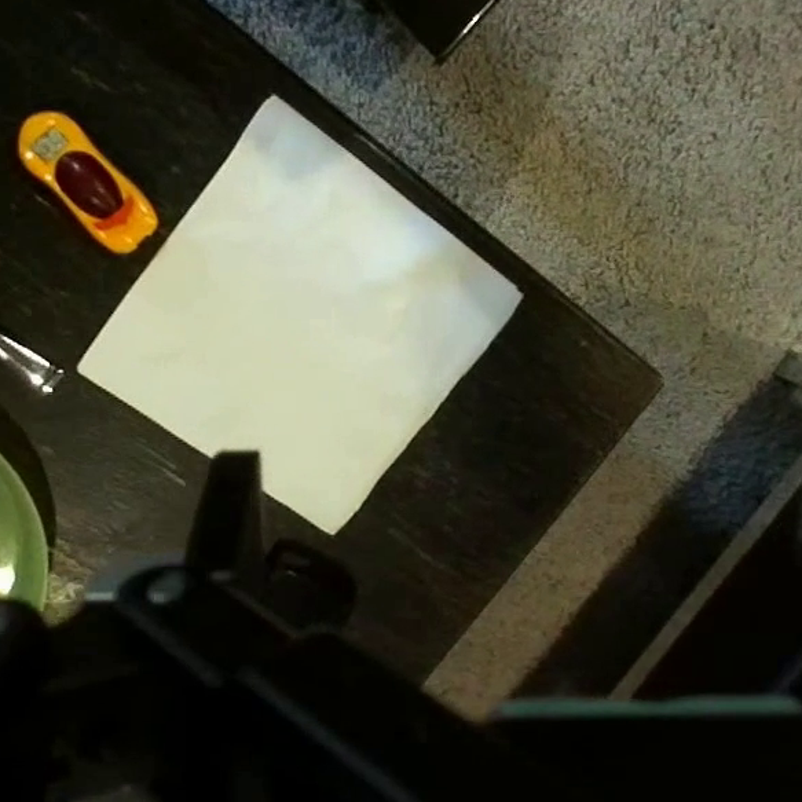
Quick check: the white sheet wider than 30 cm?
[a] Yes
[b] No
Answer:
b
what is distance of the white sheet to the camera
[a] 29.5 cm
[b] 88.1 cm
[c] 51.0 cm
Answer:
c
